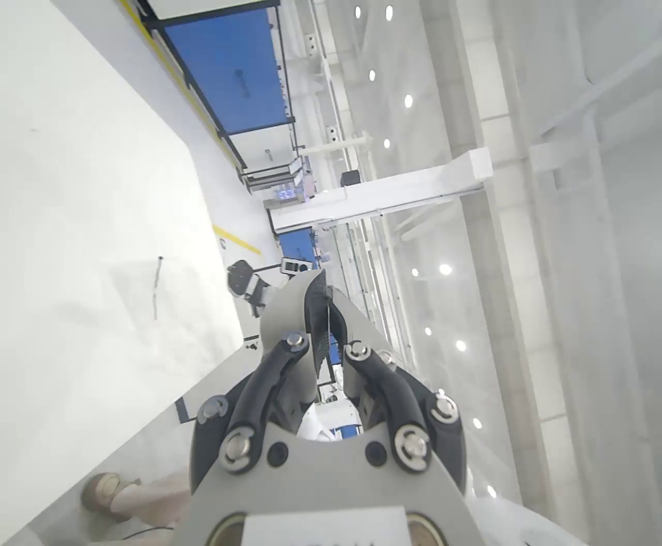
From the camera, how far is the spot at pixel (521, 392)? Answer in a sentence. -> The z-distance from the camera to the spot at pixel (521, 392) is 271.5 cm.
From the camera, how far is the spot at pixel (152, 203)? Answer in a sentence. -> The z-distance from the camera to the spot at pixel (152, 203) is 45.1 cm.
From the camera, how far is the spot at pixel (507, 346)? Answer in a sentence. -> The z-distance from the camera to the spot at pixel (507, 346) is 276.4 cm.
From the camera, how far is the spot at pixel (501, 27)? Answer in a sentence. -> The z-distance from the camera to the spot at pixel (501, 27) is 201.3 cm.
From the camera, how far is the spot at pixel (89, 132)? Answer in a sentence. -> The z-distance from the camera to the spot at pixel (89, 132) is 32.7 cm.
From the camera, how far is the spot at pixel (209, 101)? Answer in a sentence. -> The z-distance from the camera to the spot at pixel (209, 101) is 234.0 cm.
